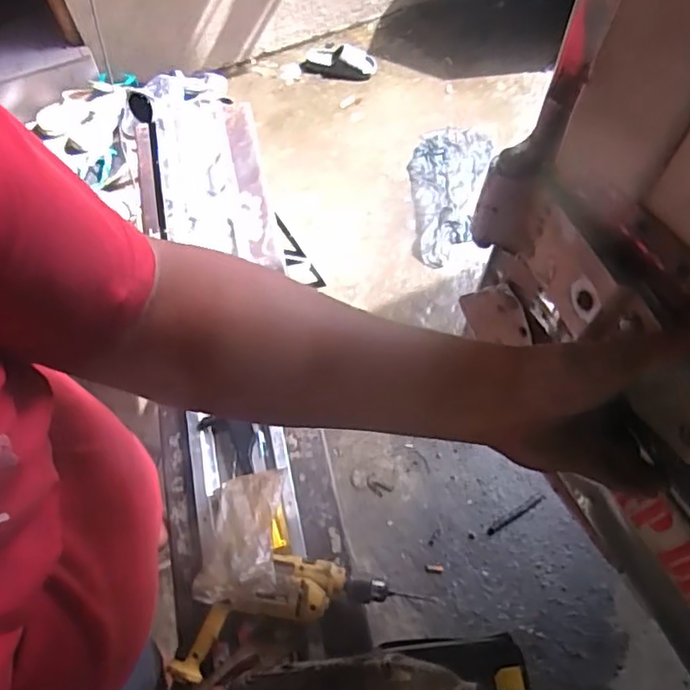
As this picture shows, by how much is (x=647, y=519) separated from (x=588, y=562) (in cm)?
95.3

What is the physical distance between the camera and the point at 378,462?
1517mm

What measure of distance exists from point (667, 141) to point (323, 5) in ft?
7.271

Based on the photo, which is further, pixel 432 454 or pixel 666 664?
pixel 432 454

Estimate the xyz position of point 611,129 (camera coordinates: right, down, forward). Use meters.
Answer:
(0.174, -0.140, 0.383)

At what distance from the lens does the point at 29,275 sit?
0.819ft

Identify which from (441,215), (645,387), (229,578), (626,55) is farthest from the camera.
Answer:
(441,215)

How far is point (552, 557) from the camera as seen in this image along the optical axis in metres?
1.347

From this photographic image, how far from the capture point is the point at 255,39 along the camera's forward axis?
2160 mm

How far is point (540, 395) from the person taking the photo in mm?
371

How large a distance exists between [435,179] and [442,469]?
96.5 cm

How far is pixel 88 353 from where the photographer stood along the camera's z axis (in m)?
0.328

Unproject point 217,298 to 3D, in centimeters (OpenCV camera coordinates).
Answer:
(-7.6, -2.8, 35.3)

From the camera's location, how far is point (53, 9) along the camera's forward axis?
64.12 inches

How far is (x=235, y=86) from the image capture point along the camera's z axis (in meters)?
2.144

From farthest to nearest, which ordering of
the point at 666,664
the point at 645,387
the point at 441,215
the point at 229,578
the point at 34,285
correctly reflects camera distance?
the point at 441,215 → the point at 666,664 → the point at 229,578 → the point at 645,387 → the point at 34,285

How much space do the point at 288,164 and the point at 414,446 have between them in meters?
1.024

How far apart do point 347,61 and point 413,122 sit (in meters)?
0.336

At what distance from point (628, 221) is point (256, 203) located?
932 millimetres

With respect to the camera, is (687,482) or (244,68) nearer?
(687,482)

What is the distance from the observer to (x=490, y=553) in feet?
4.437

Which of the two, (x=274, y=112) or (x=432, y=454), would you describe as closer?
(x=432, y=454)

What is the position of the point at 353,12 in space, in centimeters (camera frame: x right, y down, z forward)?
(3.3, -130.1, 230.5)
